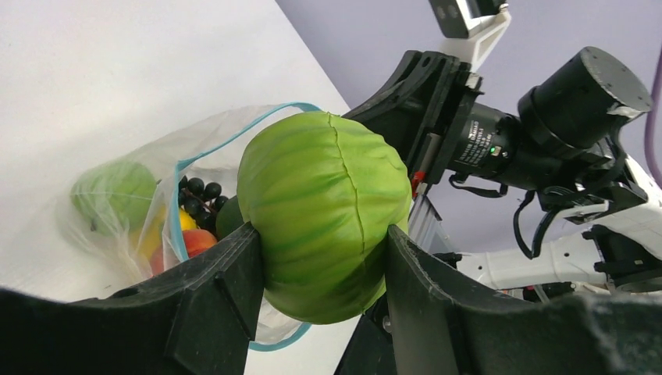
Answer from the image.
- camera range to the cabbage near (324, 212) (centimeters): 11.9
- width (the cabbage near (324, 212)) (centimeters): 6.2
